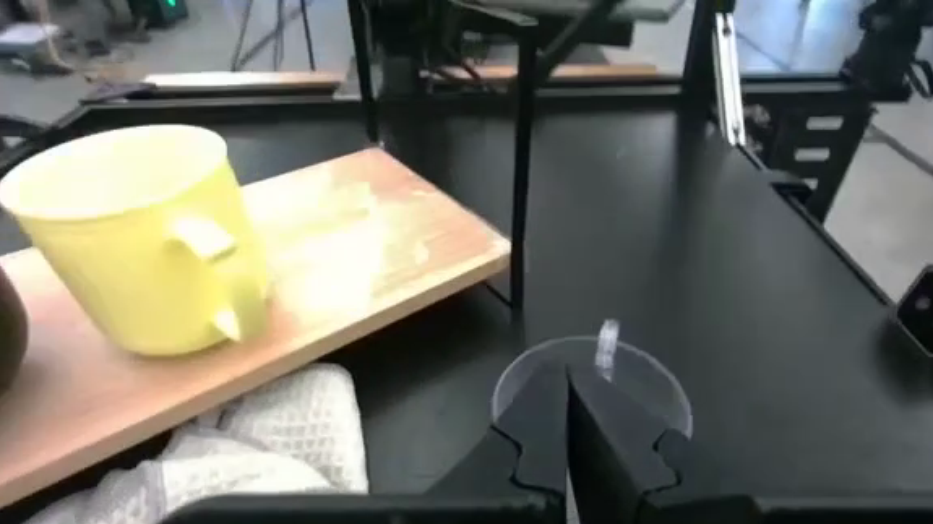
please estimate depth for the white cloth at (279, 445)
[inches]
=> 10.4 inches
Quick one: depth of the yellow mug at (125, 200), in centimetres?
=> 21.8 centimetres
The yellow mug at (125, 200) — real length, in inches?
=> 4.6 inches
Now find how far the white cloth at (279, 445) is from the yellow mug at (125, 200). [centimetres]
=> 13.2 centimetres
